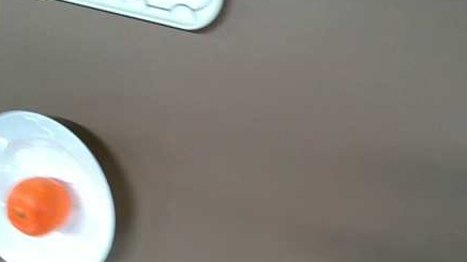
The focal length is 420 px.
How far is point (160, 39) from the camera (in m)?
0.450
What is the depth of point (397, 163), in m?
0.406
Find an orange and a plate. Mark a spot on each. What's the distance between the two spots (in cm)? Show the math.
Orange: pixel (40, 202), depth ≈ 48.5 cm
Plate: pixel (18, 145), depth ≈ 52.3 cm
Offset in the image plane ≈ 8.2 cm
Depth offset = 52.3 - 48.5 = 3.8 cm
Total distance = √(offset in the image plane² + depth offset²) = √(8.2² + 3.8²) = 9.0 cm
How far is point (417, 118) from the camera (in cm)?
39.0
